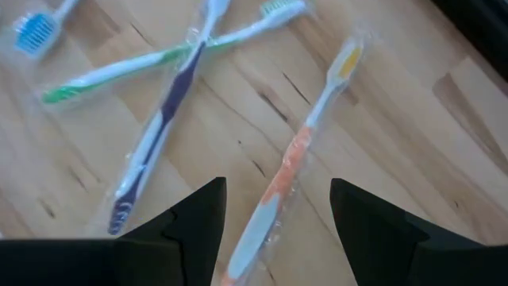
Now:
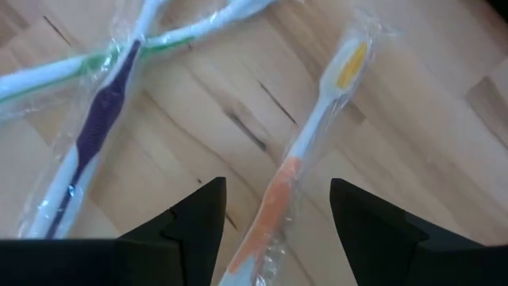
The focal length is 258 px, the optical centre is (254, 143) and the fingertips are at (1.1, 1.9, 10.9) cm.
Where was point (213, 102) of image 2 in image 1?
[250, 87]
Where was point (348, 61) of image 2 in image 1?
[347, 59]
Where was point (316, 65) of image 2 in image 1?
[324, 62]
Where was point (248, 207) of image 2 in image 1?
[273, 161]
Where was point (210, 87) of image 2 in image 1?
[248, 76]
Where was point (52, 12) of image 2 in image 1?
[136, 20]
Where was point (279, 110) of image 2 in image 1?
[297, 93]
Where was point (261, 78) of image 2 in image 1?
[284, 70]
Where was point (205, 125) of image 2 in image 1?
[244, 103]
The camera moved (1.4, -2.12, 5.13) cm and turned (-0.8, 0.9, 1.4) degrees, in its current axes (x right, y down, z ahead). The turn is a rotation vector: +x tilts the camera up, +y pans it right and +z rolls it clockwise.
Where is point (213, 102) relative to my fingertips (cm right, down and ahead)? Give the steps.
In image 1: (250, 87)
Lens distortion: small
Without the rotation = (250, 87) rotated by (0.8, -0.9, -1.4) degrees = (245, 83)
Disparity in x = 245 - 213 = 32 px
Pixels from centre = 245 - 254 = -9 px
Depth = (focal length * move right - pixels from centre * move ahead) / disparity = (258 * 1.4 - (-9) * 5.13) / 32 = (361.2 - (-46.17)) / 32 = 407.37 / 32 = 12.7 cm
Right of the camera = (x - centre x) * depth / focal length = (213 - 254) * 12.7 / 258 = -2.0 cm
Down from the camera = (y - centre y) * depth / focal length = (102 - 143) * 12.7 / 258 = -2.0 cm
Offset = (right, down, depth) - fingertips = (-2.0, -2.0, 12.7) - (1.1, 1.9, 10.9) = (-3.1, -3.9, 1.8) cm
Would the fingertips close on that exact spot? no
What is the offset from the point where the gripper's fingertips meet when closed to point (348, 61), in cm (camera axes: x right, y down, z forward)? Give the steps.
In image 1: (347, 59)
Lens distortion: small
Without the rotation = (347, 59) rotated by (0.8, -0.9, -1.4) degrees = (341, 53)
Disparity in y = 53 - 61 = -8 px, too small to triangulate
Estimated depth ≈ 12.3 cm
Right of the camera = (x - centre x) * depth / focal length = (348 - 254) * 12.3 / 258 = 4.5 cm
Down from the camera = (y - centre y) * depth / focal length = (61 - 143) * 12.3 / 258 = -3.9 cm
Offset = (right, down, depth) - fingertips = (4.5, -3.9, 12.3) - (1.1, 1.9, 10.9) = (3.4, -5.8, 1.4) cm
Would the fingertips close on that exact spot? no
